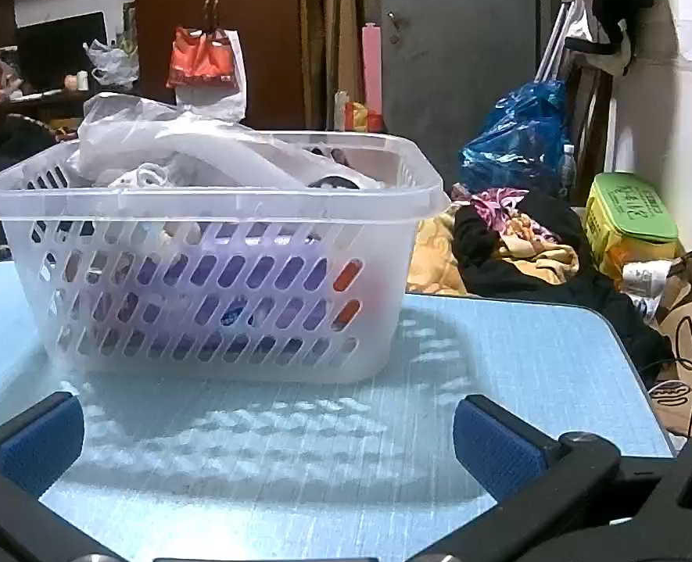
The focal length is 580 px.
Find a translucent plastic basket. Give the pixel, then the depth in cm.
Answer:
[211,285], 32.1 cm

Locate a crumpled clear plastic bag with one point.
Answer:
(152, 138)

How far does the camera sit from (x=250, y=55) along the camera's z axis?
2.331m

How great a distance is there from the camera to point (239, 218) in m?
0.287

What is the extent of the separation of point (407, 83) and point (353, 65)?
0.887ft

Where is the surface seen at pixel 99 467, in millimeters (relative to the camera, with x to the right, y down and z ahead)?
(-125, 98, 273)

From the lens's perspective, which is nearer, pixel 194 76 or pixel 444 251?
pixel 444 251

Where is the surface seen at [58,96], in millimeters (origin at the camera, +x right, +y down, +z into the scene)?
(-1412, -921, 2542)

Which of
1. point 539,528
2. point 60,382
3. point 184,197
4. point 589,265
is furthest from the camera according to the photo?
point 589,265

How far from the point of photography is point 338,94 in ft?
8.434

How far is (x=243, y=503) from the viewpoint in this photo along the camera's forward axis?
0.259m

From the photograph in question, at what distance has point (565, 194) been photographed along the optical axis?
1554mm

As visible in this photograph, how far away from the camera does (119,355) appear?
0.344 m

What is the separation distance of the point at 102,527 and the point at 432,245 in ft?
3.346

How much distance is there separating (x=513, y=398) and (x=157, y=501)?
21.5 centimetres

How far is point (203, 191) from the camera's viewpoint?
0.284m

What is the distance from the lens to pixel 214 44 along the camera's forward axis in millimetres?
2278

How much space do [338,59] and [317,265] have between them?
2469 mm

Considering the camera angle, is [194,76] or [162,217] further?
[194,76]
